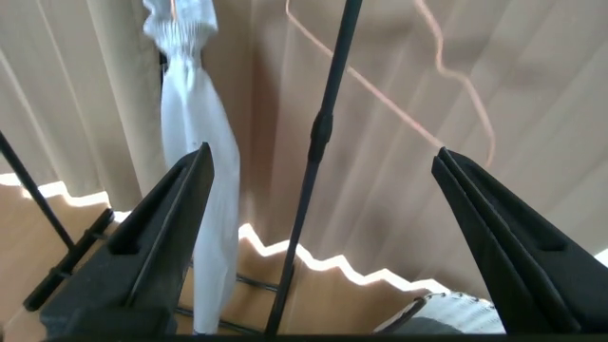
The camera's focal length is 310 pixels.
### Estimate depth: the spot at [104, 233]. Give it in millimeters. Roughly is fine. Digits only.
1127

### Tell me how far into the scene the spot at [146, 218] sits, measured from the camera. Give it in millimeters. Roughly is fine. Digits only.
85

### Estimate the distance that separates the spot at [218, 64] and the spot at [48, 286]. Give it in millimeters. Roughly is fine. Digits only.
867

